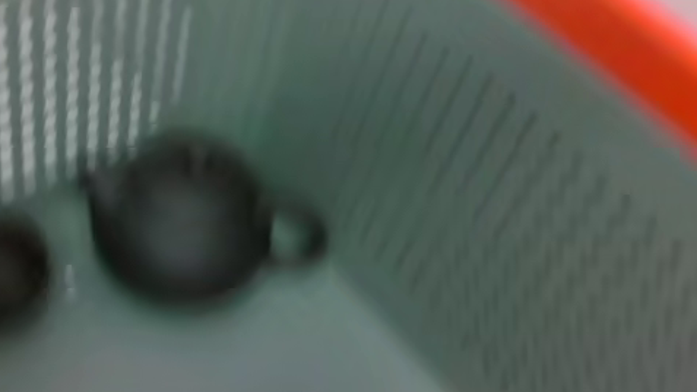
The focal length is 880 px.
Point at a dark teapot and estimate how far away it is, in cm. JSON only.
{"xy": [181, 215], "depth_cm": 40.7}
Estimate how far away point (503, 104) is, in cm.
33.4
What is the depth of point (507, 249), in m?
0.355
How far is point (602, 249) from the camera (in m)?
0.321
